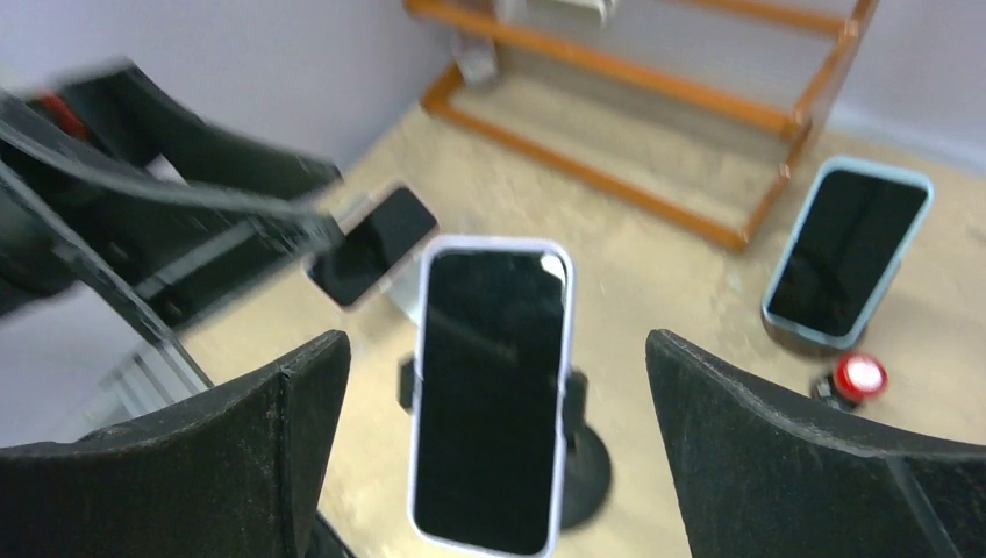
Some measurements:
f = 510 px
Quick one: lateral offset from the jaws to the stand near 586,464? Give it in meters. A rough figure will do.
Answer: right by 0.08
What is the current distance between the fingertips and the phone near 498,281? Give it in meters. A rough figure will do. Just the number.
Answer: 0.09
How much more must the gripper move forward for its fingers to be level with the stand near 586,464? Give it in meters. A rough figure will do. Just the number.
Answer: 0.09
